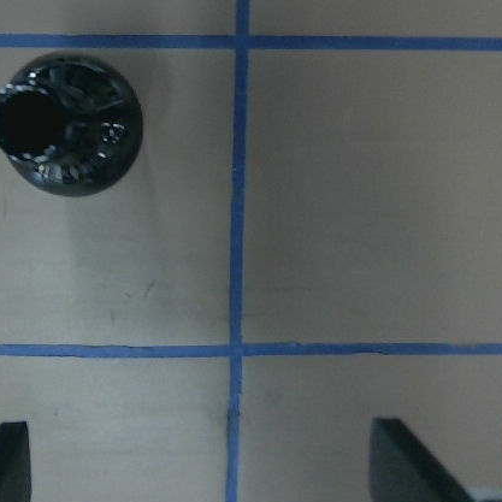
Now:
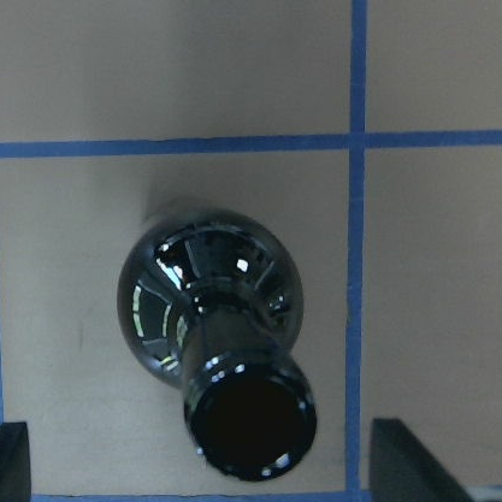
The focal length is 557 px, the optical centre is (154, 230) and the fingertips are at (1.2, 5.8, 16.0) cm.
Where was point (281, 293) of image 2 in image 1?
[120, 120]
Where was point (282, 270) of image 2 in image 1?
[129, 110]
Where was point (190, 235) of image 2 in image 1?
[57, 65]
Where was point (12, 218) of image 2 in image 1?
out of view
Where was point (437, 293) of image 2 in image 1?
[309, 176]
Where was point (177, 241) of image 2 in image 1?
[44, 69]
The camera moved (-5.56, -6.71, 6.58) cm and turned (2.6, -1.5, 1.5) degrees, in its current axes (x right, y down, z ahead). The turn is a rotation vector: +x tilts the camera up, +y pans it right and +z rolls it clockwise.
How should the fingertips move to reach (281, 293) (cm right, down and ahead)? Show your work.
In image 1: (120, 120)
Lens distortion: small
Corrected for the turn = (120, 120) rotated by (-2.6, 1.5, -1.5) degrees = (132, 147)
Parallax in x = 132 - 281 = -149 px
Pixels from centre = 132 - 154 = -22 px
Depth = (focal length * move right - pixels from centre * move ahead) / parallax = (557 * (-5.56) - (-22) * 6.58) / (-149) = (-3096.92 - (-144.76)) / (-149) = -2952.16 / (-149) = 19.8 cm
Right of the camera = (x - centre x) * depth / focal length = (281 - 154) * 19.8 / 557 = 4.5 cm
Down from the camera = (y - centre y) * depth / focal length = (293 - 230) * 19.8 / 557 = 2.2 cm
Offset = (right, down, depth) - fingertips = (4.5, 2.2, 19.8) - (1.2, 5.8, 16.0) = (3.3, -3.6, 3.8) cm
Between the fingers? no
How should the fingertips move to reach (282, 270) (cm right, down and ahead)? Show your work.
In image 1: (129, 110)
Lens distortion: small
Corrected for the turn = (129, 110) rotated by (-2.6, 1.5, -1.5) degrees = (141, 137)
Parallax in x = 141 - 282 = -141 px
Pixels from centre = 141 - 154 = -13 px
Depth = (focal length * move right - pixels from centre * move ahead) / parallax = (557 * (-5.56) - (-13) * 6.58) / (-141) = (-3096.92 - (-85.54)) / (-141) = -3011.38 / (-141) = 21.4 cm
Right of the camera = (x - centre x) * depth / focal length = (282 - 154) * 21.4 / 557 = 4.9 cm
Down from the camera = (y - centre y) * depth / focal length = (270 - 230) * 21.4 / 557 = 1.5 cm
Offset = (right, down, depth) - fingertips = (4.9, 1.5, 21.4) - (1.2, 5.8, 16.0) = (3.7, -4.3, 5.4) cm
Between the fingers? no
